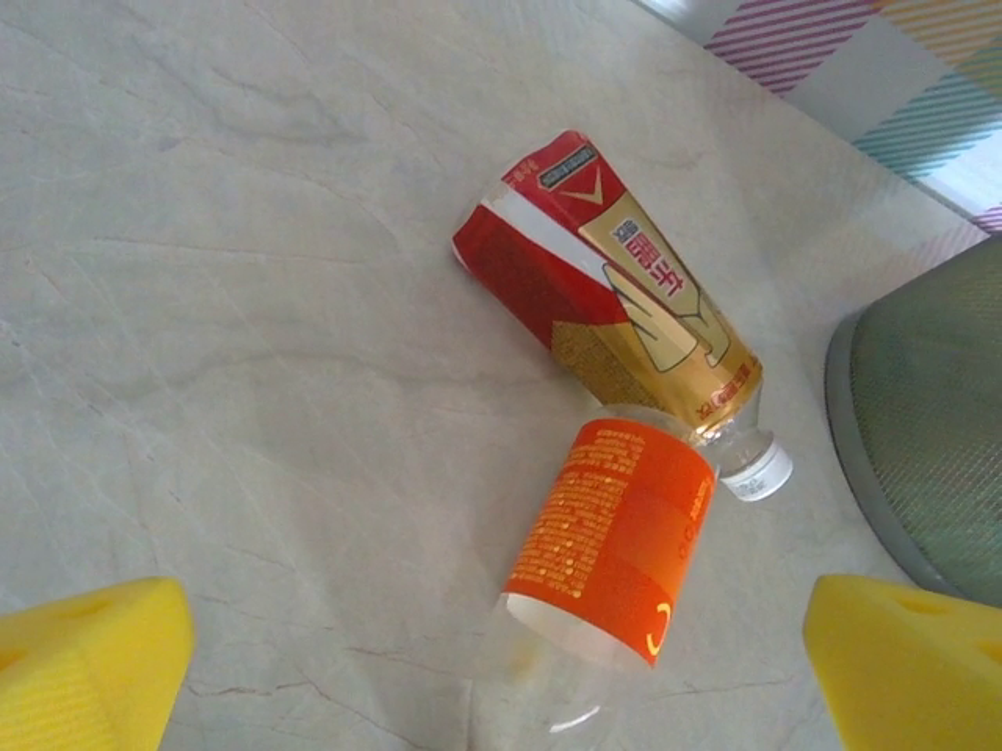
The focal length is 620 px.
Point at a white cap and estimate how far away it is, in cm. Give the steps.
Position in the image: (771, 470)
Endpoints: (734, 494), (788, 457)
Size in the image = √((788 - 734)² + (494 - 457)²) = 65 px
True size ≈ 2.9 cm
Distance from the camera = focal length · true size / size in the image = 620 · 2.9 / 65 = 27.7 cm
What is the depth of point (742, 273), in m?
0.389
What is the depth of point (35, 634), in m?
0.071
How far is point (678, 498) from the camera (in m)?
0.220
